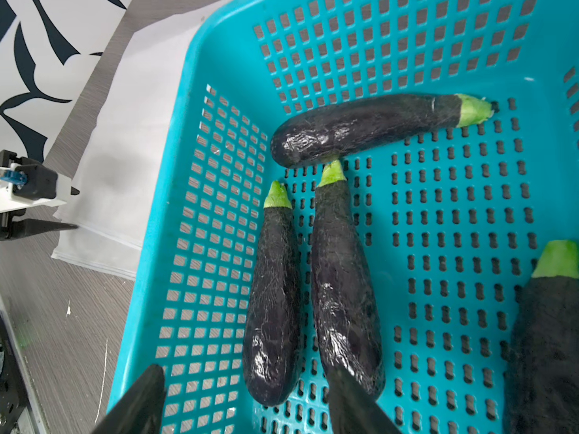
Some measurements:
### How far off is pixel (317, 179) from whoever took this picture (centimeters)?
24.3 cm.

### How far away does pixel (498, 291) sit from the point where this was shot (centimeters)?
18.1 cm.

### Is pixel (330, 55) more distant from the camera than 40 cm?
No.

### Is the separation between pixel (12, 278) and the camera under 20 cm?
No.

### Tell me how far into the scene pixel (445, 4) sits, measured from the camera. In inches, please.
7.2 in.

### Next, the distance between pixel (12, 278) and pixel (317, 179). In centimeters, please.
55.0 cm.

